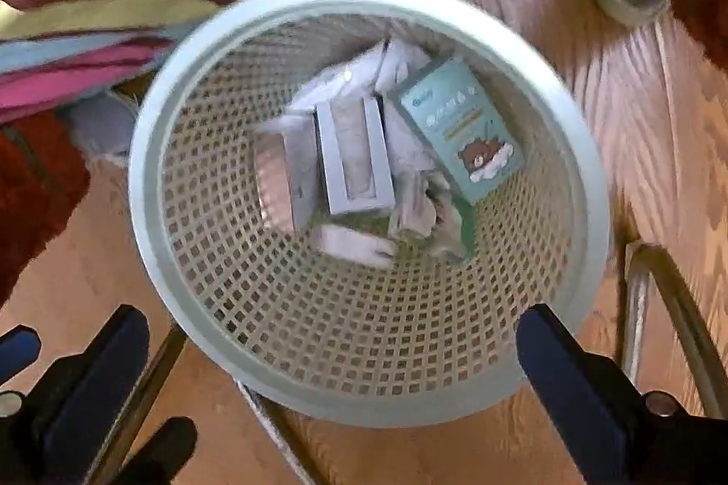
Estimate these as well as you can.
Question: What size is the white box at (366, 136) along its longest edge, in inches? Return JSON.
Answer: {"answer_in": 3.3}

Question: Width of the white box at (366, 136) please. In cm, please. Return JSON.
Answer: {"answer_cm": 4.6}

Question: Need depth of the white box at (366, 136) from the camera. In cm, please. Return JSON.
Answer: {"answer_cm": 32.8}

